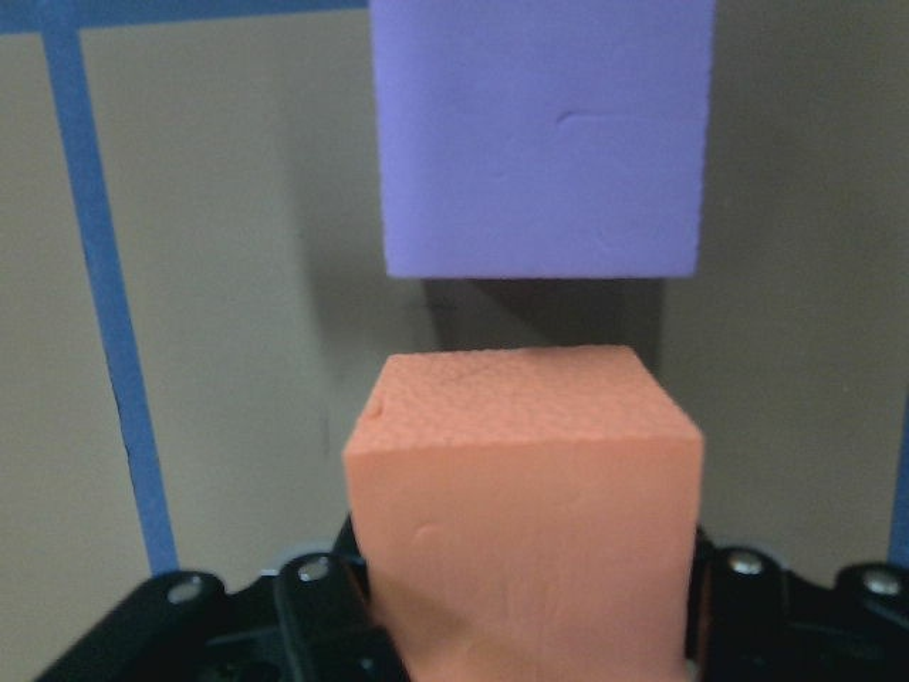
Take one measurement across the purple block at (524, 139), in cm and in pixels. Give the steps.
True size ≈ 5.9 cm
Opposite edges: (379, 139), (703, 139)
Apparent size = 703 - 379 = 324 px
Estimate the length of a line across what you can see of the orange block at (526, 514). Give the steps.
True size ≈ 5.8 cm
Opposite edges: (352, 514), (696, 514)
Apparent size = 696 - 352 = 344 px
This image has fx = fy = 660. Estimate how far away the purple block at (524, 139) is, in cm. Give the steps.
Depth = focal length × true size / apparent size = 660 × 5.9 / 324 = 12.0 cm
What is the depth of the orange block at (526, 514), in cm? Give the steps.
Depth = focal length × true size / apparent size = 660 × 5.8 / 344 = 11.1 cm
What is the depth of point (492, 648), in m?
0.121
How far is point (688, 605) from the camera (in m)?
0.097
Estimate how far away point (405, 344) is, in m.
0.197
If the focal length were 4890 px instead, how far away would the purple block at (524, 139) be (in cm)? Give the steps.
Depth = focal length × true size / apparent size = 4890 × 5.9 / 324 = 89.0 cm
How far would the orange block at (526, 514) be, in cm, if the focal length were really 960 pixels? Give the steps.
Depth = focal length × true size / apparent size = 960 × 5.8 / 344 = 16.2 cm
